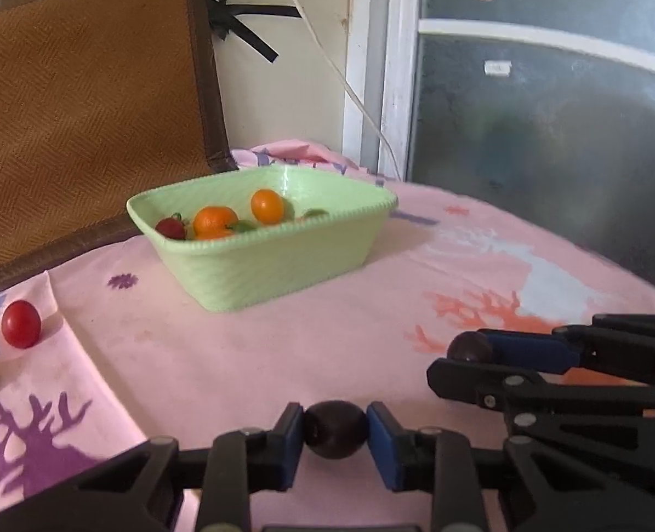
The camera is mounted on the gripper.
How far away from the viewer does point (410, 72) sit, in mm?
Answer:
roughly 576 mm
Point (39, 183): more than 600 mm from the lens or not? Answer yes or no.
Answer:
no
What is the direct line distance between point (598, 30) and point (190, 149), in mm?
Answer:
roughly 537 mm
